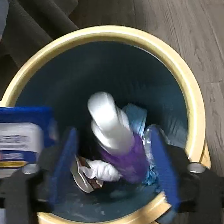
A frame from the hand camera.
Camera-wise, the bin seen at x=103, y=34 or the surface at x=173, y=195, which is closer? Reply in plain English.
In the comparison between the bin seen at x=103, y=34 and the surface at x=173, y=195, the closer to the camera is the surface at x=173, y=195.

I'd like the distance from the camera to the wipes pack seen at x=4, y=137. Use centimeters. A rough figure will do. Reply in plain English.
From the viewpoint of this photo, the wipes pack seen at x=4, y=137 is 18 cm away.

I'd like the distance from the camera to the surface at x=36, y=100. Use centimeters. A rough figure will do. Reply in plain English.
The surface at x=36, y=100 has a depth from the camera of 29 cm.

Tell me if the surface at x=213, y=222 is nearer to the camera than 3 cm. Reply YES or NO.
NO

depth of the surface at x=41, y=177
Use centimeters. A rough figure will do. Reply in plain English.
The estimated depth of the surface at x=41, y=177 from the camera is 8 cm.

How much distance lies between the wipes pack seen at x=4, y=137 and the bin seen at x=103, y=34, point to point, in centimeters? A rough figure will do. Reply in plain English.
distance from the wipes pack seen at x=4, y=137 to the bin seen at x=103, y=34 is roughly 18 cm

